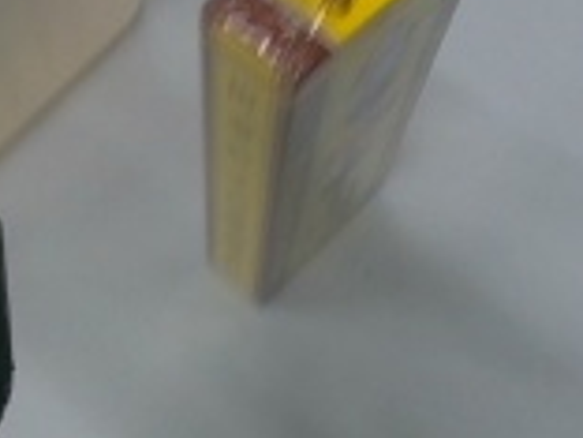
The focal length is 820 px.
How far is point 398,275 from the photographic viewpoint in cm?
25.4

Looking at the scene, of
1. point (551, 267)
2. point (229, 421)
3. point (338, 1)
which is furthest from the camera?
point (551, 267)

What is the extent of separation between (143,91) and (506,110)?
0.124 metres

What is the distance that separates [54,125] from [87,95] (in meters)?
0.016

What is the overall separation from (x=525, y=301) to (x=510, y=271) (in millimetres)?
10

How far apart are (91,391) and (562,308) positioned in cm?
14.4

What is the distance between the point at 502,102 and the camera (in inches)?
11.18

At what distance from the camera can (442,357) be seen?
0.244m

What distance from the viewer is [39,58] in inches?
9.47

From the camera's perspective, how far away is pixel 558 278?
0.846ft

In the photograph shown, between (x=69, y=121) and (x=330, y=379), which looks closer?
(x=330, y=379)

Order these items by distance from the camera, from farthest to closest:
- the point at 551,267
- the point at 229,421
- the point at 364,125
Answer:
the point at 551,267
the point at 229,421
the point at 364,125

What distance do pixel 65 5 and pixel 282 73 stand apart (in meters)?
0.120

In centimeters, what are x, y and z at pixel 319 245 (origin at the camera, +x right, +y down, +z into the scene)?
(0.8, 0.8, 24.9)

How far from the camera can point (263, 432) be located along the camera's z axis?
232 mm

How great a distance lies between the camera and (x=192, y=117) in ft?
0.896

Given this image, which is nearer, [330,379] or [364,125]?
[364,125]

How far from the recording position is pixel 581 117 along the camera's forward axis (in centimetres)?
28.3

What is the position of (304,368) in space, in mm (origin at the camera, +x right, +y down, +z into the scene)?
(3, 44, 240)

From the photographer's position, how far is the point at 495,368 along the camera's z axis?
0.244 metres

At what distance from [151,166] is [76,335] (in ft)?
0.198

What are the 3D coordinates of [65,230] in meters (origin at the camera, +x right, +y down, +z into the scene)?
(-0.072, 0.004, 0.253)

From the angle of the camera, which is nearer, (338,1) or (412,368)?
(338,1)
